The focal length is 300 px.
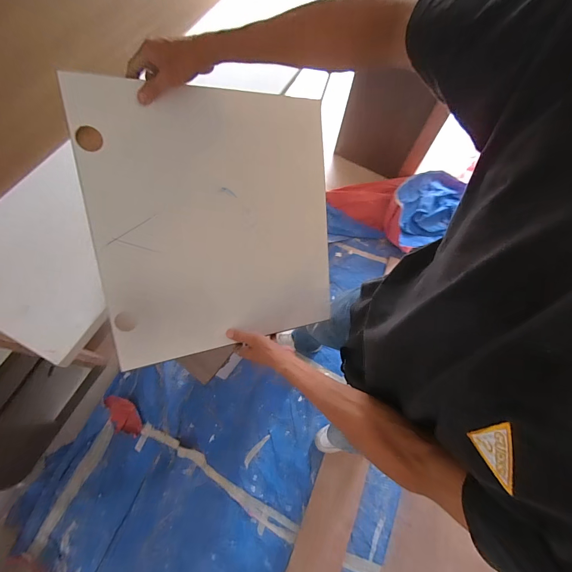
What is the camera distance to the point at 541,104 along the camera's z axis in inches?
7.27

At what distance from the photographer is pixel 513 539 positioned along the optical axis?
20.6 cm

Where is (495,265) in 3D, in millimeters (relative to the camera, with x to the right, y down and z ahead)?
(140, -14, 202)

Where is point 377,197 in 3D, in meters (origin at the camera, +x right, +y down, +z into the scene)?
(0.488, -0.477, 1.619)

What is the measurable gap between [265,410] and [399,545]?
26.06 inches

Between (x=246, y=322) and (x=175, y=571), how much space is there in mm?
1106

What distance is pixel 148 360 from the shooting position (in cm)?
53.5

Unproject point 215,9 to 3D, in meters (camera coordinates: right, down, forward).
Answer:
(-0.257, -1.010, 1.104)

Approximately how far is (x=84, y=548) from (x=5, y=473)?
39.6 cm

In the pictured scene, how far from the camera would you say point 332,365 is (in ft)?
4.46

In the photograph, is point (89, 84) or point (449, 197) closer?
point (89, 84)

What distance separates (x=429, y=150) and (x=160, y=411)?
5.756 feet

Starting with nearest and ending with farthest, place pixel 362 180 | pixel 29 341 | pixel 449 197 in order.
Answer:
pixel 29 341
pixel 449 197
pixel 362 180

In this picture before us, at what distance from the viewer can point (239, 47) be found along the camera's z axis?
40.7 centimetres

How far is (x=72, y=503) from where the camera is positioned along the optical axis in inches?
45.42

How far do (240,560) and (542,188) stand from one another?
1423 mm

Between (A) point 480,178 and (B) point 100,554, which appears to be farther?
(B) point 100,554

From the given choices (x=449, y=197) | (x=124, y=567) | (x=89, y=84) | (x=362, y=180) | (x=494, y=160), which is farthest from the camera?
(x=362, y=180)

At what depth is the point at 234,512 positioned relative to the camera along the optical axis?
1153 millimetres

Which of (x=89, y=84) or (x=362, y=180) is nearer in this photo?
(x=89, y=84)

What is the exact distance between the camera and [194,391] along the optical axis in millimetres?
1290

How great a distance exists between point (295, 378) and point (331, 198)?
4.189 feet

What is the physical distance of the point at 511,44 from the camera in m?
0.19
